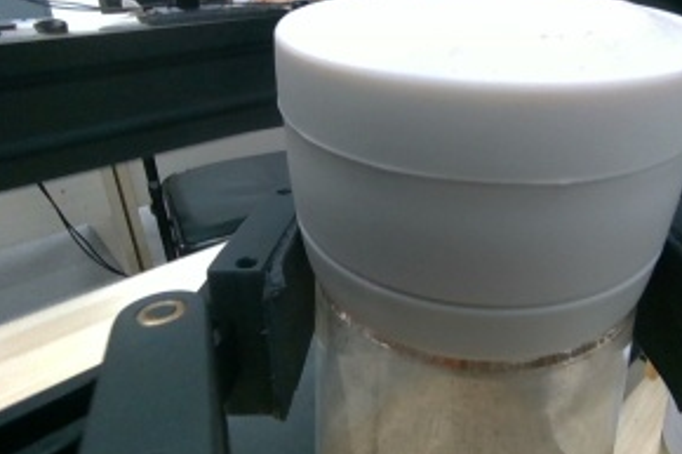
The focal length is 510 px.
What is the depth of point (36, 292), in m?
1.300
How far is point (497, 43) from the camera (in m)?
0.062
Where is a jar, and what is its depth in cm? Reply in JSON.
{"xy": [495, 189], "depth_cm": 5.6}
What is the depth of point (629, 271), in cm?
6.9
